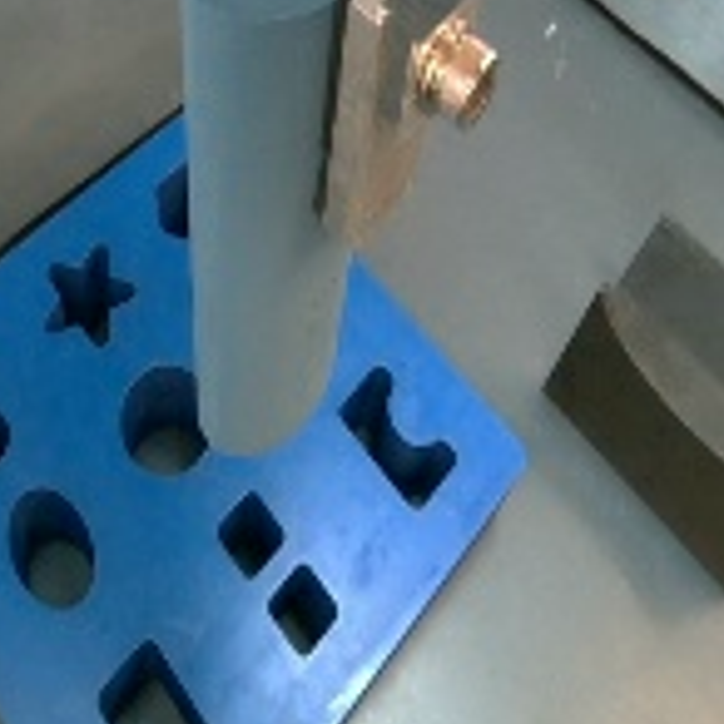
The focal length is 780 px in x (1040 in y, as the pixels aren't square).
Question: Compute the depth of the blue board located at 171,538 in camera coordinates. Give it in centimetres. No need to be exact.
Answer: 33 cm.

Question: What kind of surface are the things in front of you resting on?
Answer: They are resting on a smooth, plain grey surface.

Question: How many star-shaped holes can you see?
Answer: There is one star-shaped hole.

Question: Pick the nearer of pixel 657,314 and pixel 136,270.
Answer: Pixel 136,270.

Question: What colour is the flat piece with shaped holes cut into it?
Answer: Bright blue

